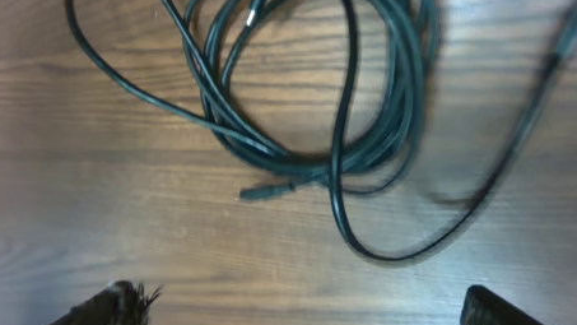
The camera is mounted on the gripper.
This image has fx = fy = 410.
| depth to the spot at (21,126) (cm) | 35.1 |
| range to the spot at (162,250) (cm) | 31.8 |
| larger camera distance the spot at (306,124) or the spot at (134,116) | spot at (134,116) |
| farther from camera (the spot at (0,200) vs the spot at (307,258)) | spot at (0,200) |
